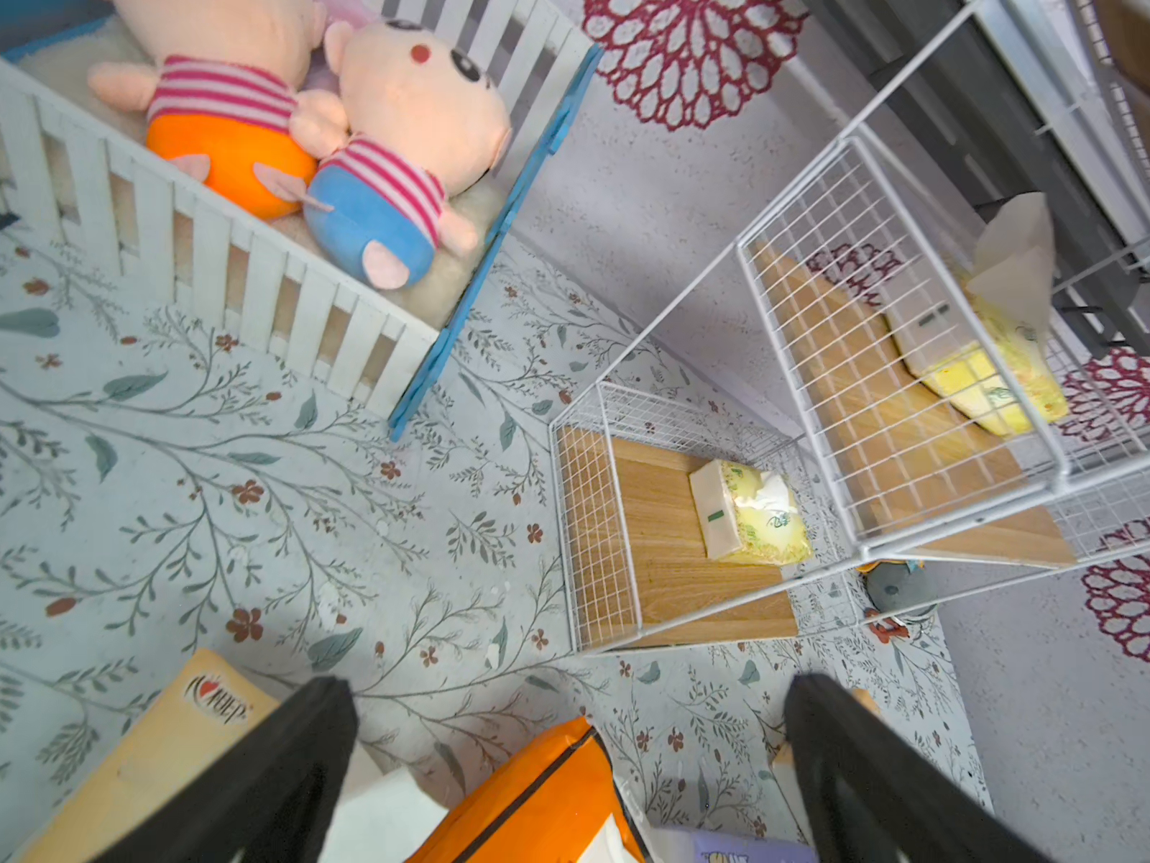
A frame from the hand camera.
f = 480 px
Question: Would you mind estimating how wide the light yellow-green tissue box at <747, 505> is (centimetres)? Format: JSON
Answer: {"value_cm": 10.5}

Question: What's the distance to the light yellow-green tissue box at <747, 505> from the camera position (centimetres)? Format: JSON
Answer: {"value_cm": 49.2}

